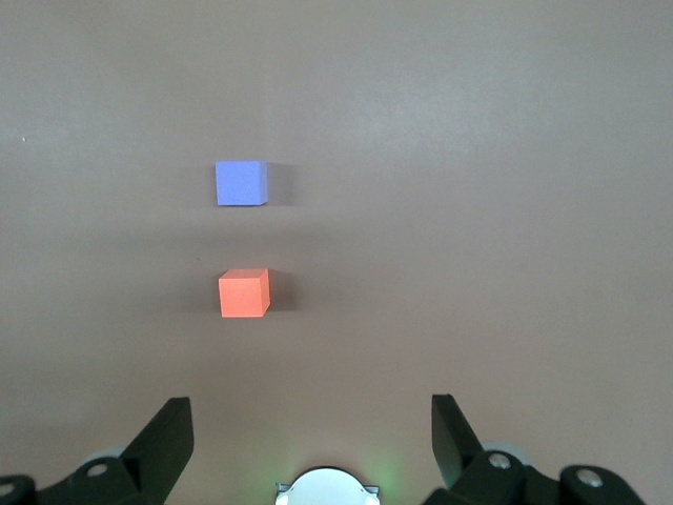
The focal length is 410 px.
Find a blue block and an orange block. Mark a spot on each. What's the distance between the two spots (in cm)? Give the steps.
Blue block: at (239, 179), depth ≈ 56.1 cm
Orange block: at (244, 286), depth ≈ 59.5 cm
Offset across the image ≈ 15.1 cm
Depth offset = 59.5 − 56.1 = 3.4 cm
Total distance = √(offset across the image² + depth offset²) = √(15.1² + 3.4²) = 15.5 cm
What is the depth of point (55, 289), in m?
0.668
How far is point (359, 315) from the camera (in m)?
0.661
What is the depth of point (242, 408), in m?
0.706
